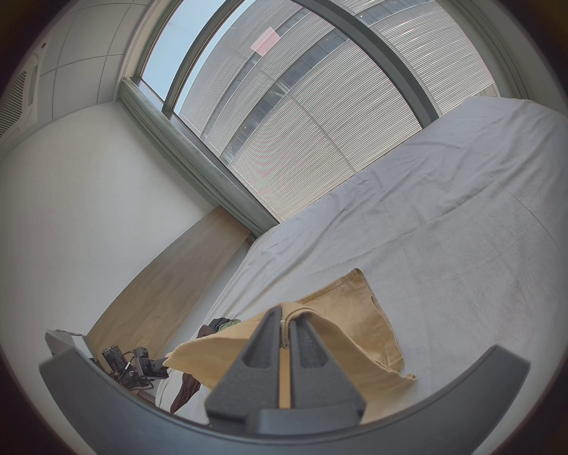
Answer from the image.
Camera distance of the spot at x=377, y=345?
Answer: 15.9 centimetres
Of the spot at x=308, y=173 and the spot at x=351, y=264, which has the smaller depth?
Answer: The spot at x=351, y=264
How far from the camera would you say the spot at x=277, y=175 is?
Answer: 114.6 centimetres
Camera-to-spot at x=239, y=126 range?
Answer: 102.4 centimetres
